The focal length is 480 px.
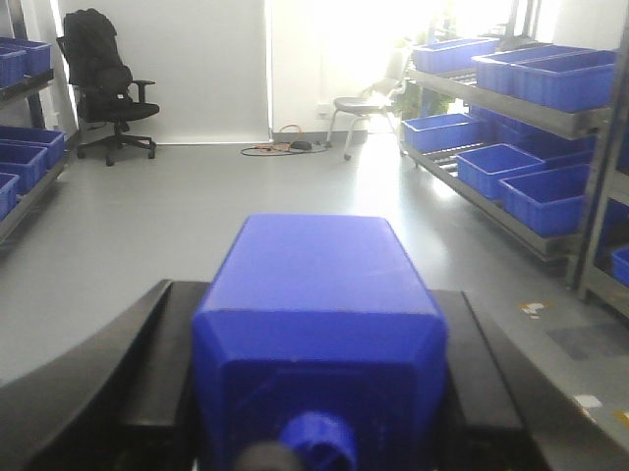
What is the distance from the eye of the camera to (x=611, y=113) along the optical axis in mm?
1713

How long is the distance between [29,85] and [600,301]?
2977mm

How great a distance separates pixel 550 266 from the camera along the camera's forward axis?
2234mm

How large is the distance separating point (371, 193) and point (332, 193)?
0.810 feet

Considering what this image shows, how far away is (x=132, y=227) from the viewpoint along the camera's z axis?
2.663 meters

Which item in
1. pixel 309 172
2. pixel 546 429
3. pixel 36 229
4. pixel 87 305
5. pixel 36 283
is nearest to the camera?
pixel 546 429

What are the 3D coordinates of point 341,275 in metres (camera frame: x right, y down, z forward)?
(0.006, 0.011, 0.088)

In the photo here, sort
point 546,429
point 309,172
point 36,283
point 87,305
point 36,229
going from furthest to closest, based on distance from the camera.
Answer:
point 309,172, point 36,229, point 36,283, point 87,305, point 546,429

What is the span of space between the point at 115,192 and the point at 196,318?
10.940 feet

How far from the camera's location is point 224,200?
3028mm

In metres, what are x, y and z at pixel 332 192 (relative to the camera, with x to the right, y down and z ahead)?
(0.168, -0.131, 3.152)

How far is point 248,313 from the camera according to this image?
2.99 inches

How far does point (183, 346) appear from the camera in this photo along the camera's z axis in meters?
0.086

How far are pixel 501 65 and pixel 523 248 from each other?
884mm

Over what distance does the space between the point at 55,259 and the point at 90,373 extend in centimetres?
252.7

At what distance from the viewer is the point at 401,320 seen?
2.95 inches

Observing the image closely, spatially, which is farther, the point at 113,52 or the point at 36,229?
the point at 113,52

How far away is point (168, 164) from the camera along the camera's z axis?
3.765m

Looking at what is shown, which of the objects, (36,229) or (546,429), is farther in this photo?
(36,229)

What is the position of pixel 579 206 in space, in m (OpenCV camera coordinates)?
(1.119, -0.026, 2.014)

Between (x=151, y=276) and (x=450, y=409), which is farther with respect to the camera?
(x=151, y=276)

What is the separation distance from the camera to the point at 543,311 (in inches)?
74.93

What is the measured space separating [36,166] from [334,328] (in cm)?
293.7
